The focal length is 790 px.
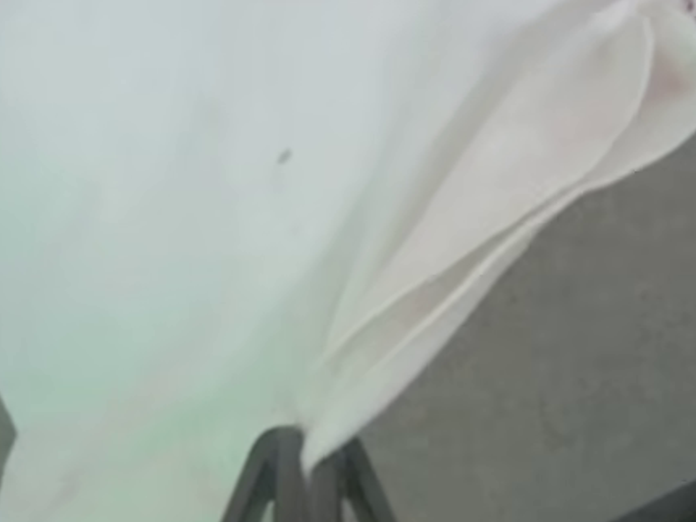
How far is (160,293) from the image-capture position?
152mm

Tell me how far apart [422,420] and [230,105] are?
7.6 centimetres

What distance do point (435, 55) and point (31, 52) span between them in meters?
0.076

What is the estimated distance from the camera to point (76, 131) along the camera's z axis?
14.4 centimetres

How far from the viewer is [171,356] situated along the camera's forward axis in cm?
15.1

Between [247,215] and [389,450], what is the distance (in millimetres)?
58

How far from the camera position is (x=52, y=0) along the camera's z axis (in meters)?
0.139

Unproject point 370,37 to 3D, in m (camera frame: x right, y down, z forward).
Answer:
(0.004, -0.044, 0.160)

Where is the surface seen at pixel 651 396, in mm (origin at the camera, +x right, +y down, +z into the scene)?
(71, 32, 187)

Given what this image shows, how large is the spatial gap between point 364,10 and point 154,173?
0.052m

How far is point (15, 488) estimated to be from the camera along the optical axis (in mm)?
145

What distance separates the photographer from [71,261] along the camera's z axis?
0.483 ft

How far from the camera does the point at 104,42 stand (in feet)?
0.468

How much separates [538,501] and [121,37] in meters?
0.133

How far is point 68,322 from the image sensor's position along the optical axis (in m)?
0.147

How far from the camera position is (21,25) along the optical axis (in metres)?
0.138

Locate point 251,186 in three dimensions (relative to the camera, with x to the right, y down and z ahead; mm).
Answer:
(-19, -14, 154)
